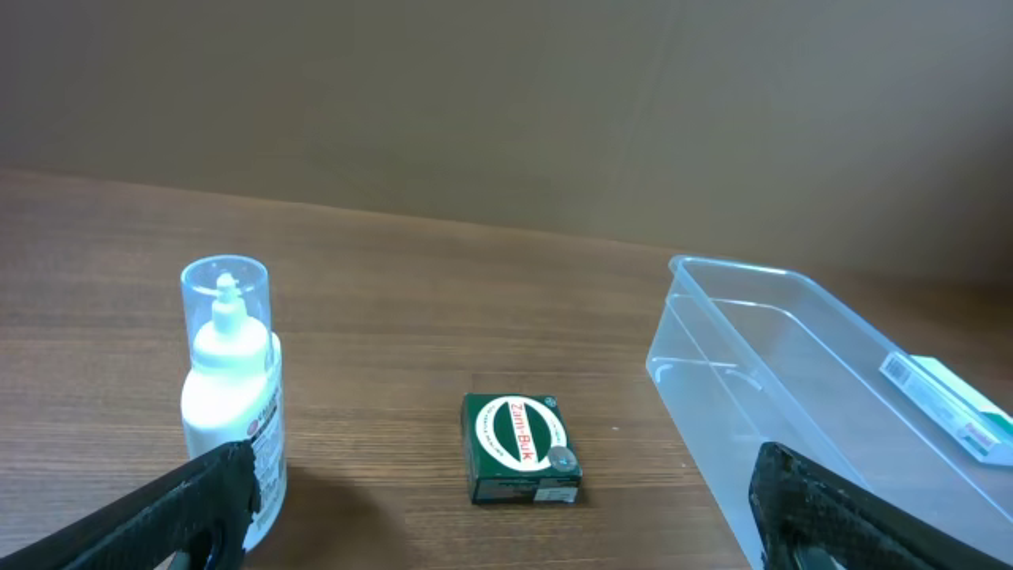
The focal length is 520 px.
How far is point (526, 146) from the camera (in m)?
0.592
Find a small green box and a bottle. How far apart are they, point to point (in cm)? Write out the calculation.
Small green box: at (518, 450), depth ≈ 29.5 cm
Bottle: at (233, 395), depth ≈ 19.6 cm
Offset across the image ≈ 12.3 cm
Depth offset = 29.5 − 19.6 = 9.9 cm
Straight-line distance = √(offset across the image² + depth offset²) = √(12.3² + 9.9²) = 15.8 cm
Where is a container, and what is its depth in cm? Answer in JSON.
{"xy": [744, 363], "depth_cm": 30.5}
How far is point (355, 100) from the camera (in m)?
0.538
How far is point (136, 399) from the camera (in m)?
0.302
